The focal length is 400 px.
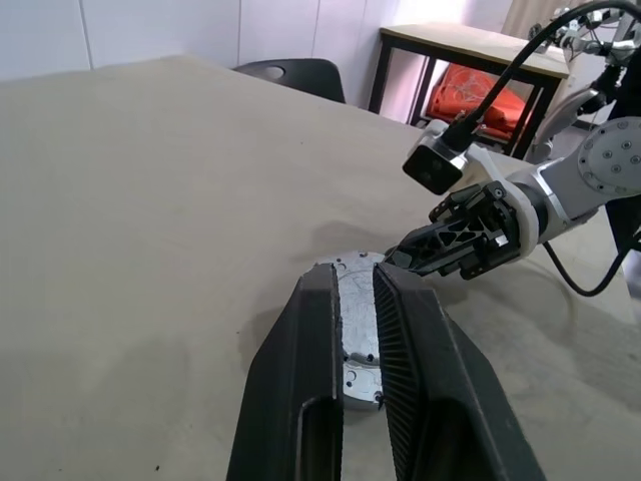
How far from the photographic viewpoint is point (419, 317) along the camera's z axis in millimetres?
70

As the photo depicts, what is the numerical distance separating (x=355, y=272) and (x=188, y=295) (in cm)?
11.7

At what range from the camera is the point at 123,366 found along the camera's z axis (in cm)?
22.3

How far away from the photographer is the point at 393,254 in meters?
0.278

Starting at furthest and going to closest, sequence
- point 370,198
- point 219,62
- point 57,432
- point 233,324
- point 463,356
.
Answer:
1. point 219,62
2. point 370,198
3. point 233,324
4. point 57,432
5. point 463,356

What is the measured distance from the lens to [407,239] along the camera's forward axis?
0.277 m

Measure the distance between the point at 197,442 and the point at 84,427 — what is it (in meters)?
0.056

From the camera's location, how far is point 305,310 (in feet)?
0.243

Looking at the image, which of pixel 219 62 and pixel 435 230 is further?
pixel 219 62

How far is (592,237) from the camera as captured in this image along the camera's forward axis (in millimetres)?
433

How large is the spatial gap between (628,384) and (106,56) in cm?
83.1

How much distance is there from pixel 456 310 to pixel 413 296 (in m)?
0.253

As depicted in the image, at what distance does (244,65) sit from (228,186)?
63.2 cm

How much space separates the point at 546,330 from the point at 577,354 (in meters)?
0.026

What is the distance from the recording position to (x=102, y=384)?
0.696ft

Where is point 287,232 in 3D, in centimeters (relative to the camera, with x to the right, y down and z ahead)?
(-2.7, -0.8, 35.1)

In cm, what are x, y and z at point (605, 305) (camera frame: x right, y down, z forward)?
(26.0, 5.8, 34.8)

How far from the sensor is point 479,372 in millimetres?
64

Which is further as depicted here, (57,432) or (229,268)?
(229,268)

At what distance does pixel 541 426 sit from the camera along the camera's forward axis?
9.37 inches

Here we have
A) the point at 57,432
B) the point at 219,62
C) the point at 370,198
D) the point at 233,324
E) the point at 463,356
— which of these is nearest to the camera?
the point at 463,356

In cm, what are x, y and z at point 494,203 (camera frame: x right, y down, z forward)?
(12.3, -2.6, 27.2)

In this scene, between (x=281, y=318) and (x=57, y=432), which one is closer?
(x=281, y=318)
